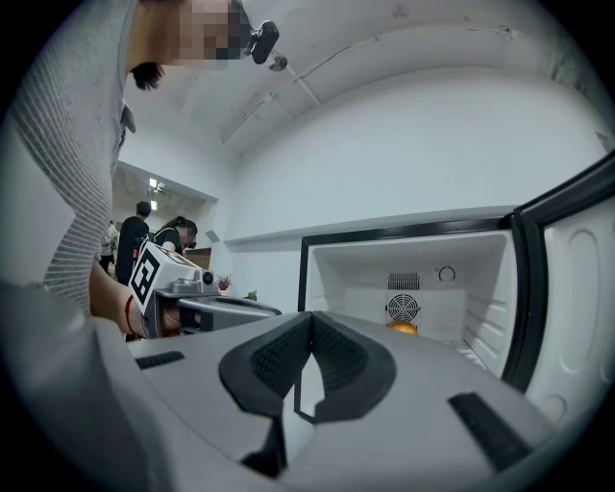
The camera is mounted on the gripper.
what is distance between the small round fan at (x=404, y=310) and the spot at (x=233, y=158) 308.1cm
closer one? the small round fan at (x=404, y=310) / the spot at (x=257, y=148) the small round fan at (x=404, y=310)
What's the camera depth reading for the spot at (x=357, y=190)? 101.6cm
The spot at (x=344, y=256) and the spot at (x=257, y=148): distance? 264.9cm
How far away does the spot at (x=312, y=156) sit from the point where this was shot? 134.9cm
How far is the spot at (x=243, y=316) from me, looking through this camera? 11.8cm
At what distance from the camera does the spot at (x=405, y=270) appear? 37.1cm
So how far is the spot at (x=405, y=270) from the spot at (x=312, y=156)? 138.9cm
